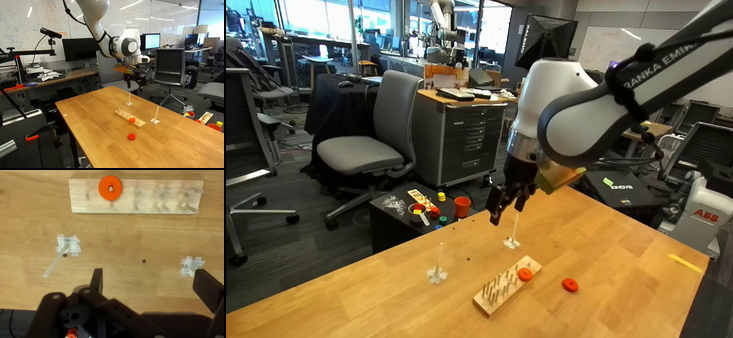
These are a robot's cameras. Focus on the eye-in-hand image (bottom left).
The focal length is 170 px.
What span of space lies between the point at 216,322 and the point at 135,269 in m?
0.275

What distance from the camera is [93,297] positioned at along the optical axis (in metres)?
0.108

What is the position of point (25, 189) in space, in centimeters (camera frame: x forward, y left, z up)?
(28.8, 14.4, 10.7)

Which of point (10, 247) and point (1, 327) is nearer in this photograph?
point (10, 247)

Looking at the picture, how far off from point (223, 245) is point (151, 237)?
0.468 ft

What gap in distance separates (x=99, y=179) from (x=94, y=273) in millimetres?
188

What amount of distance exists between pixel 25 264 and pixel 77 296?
0.923ft

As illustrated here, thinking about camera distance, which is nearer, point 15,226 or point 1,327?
point 15,226

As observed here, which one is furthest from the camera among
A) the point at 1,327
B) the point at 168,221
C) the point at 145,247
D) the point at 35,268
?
the point at 1,327

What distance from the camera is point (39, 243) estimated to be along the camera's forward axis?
0.330 meters

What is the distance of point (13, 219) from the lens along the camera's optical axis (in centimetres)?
31.1

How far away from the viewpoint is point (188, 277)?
14.13 inches

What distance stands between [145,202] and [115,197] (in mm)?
52

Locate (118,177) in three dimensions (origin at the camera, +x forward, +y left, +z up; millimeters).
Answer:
(278, -10, 123)

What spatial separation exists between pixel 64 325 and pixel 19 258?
0.929 feet

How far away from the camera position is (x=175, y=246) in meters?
0.330

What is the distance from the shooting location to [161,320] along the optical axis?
0.090m

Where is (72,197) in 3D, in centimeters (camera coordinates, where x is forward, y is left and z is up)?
(28.4, 6.5, 9.4)

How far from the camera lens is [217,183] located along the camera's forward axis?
0.915 ft

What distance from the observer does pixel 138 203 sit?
0.286 m

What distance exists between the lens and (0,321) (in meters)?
1.513

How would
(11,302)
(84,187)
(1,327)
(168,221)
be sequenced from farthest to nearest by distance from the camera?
(1,327) > (11,302) > (168,221) > (84,187)
